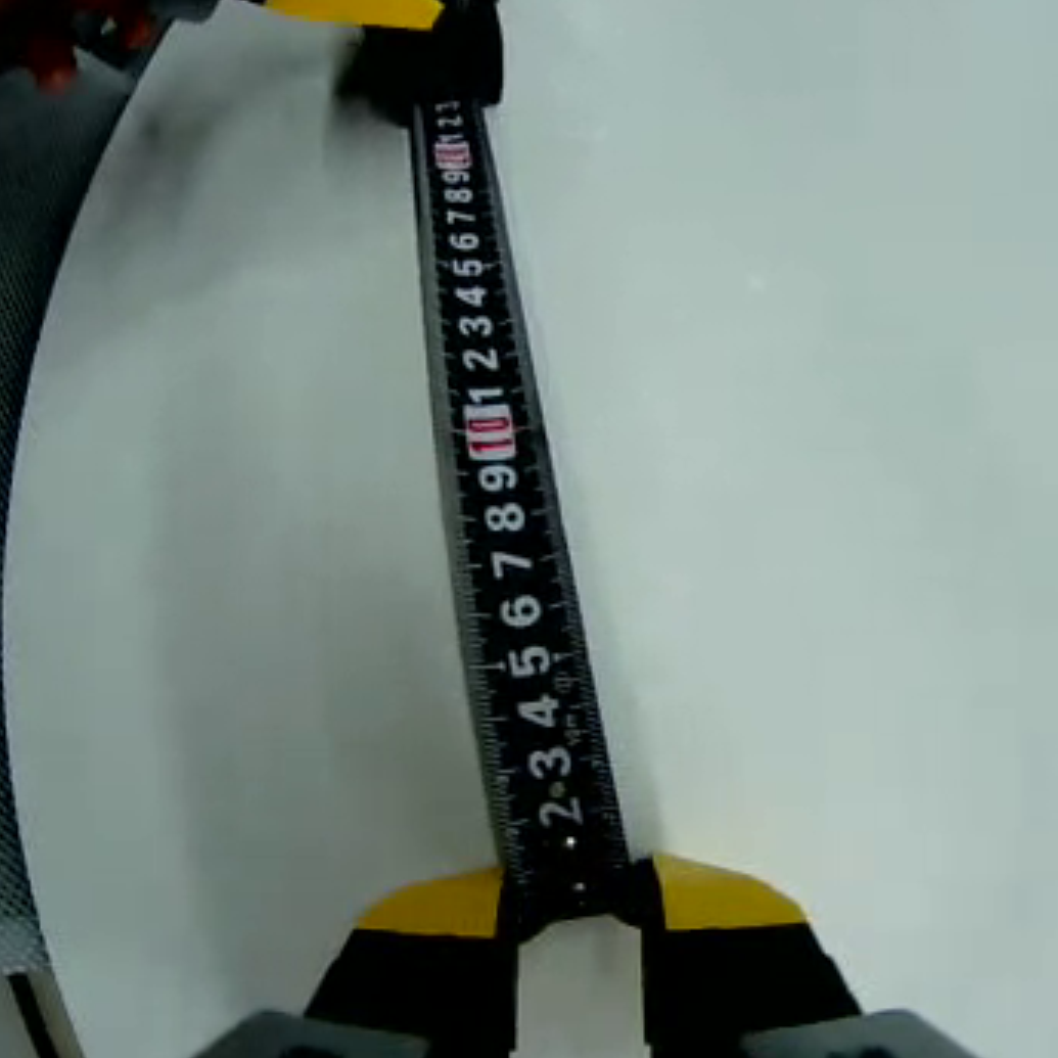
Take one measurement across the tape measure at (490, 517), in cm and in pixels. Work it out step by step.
True span ~ 2.2 cm
Endpoints: (449, 524), (555, 506)
Apparent span = sqrt((555 - 449)**2 + (524 - 506)**2) = 108 px
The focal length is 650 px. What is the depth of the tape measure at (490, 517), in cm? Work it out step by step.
Distance = focal length * true span / apparent span = 650 * 2.2 / 108 = 13.2 cm
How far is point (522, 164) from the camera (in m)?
0.17
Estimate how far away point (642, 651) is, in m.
0.14
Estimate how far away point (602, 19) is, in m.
0.20
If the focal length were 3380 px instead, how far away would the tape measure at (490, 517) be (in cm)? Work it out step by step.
Distance = focal length * true span / apparent span = 3380 * 2.2 / 108 = 68.9 cm
